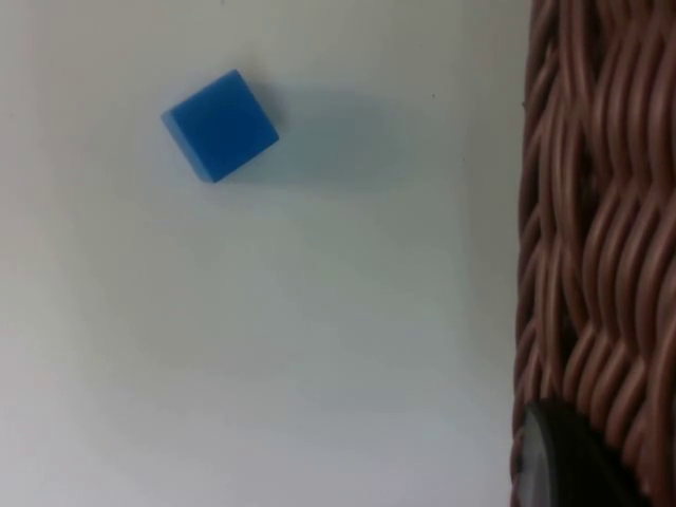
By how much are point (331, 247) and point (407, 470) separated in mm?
115

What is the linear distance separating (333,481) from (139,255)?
13.4 cm

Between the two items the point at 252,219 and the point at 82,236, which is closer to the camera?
the point at 82,236

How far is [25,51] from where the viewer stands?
0.781ft

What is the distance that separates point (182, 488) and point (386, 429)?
0.095 m

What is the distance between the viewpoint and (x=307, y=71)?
10.86 inches

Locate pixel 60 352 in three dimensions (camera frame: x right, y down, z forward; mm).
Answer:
(-109, 34, 252)

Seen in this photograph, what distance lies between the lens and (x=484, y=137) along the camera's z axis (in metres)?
0.309

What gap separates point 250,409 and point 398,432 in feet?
0.241

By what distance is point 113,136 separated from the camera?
25.2 cm

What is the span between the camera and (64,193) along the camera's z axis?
0.247 metres

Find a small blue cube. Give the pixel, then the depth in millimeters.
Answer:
[220, 126], 241 millimeters

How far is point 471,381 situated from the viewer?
31.9 cm

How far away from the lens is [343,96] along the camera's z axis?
283 mm

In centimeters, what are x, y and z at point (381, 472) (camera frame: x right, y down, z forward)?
(1.9, 9.8, 30.7)

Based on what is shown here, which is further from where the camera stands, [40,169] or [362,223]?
[362,223]

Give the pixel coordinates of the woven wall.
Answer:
(592, 233)

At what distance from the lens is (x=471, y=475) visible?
0.325m

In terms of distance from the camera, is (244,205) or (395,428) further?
(395,428)
